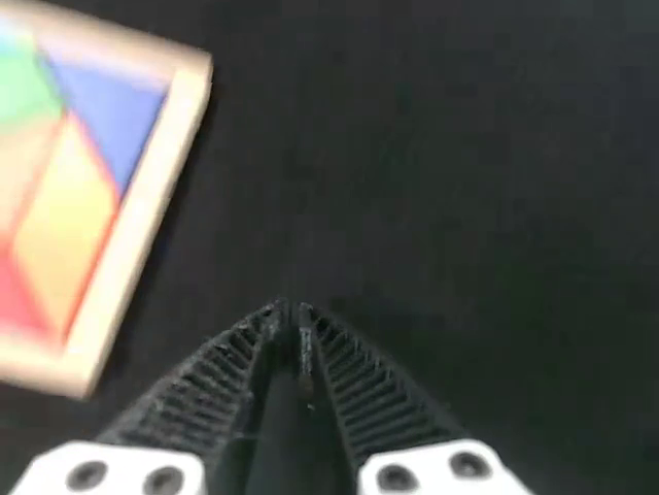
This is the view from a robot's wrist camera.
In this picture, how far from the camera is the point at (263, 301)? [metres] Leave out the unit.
0.154
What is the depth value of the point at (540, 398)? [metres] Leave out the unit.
0.161
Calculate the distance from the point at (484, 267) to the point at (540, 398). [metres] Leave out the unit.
0.048
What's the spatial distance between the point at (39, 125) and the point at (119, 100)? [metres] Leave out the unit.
0.026
